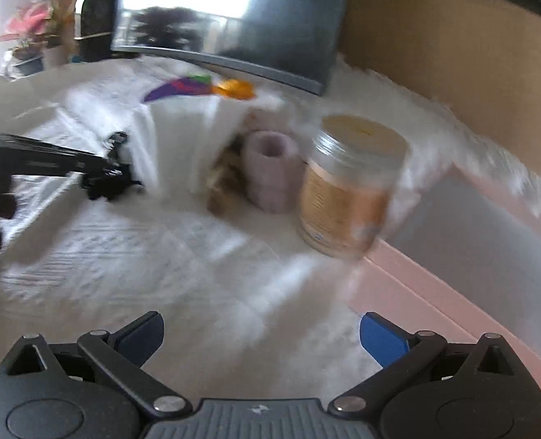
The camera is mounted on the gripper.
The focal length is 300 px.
What is the true 3D distance from the pink box @ [481, 252] to the brown wall @ [461, 55]?
Options: 40.0 in | 20.4 in | 10.4 in

10.4 in

Who's closer to the camera, the pink box @ [481, 252] or the tan jar @ [350, 190]?
Options: the tan jar | the pink box

the tan jar

How far away from the viewer does the surface at [182, 254] sit?
Options: 18.0 in | 33.0 in | 9.8 in

9.8 in

How much farther from the viewer is the surface at [145, 91] than the brown wall @ [461, 55]?
Options: 2.9 in | 6.1 in

6.1 in

Let me know the depth of the surface at [13, 281].
Options: 7.6 in | 13.9 in

7.6 in

What's the distance from my viewpoint to the surface at [134, 405]?
Options: 2.0 in | 0.9 in | 9.7 in | 4.4 in

2.0 in

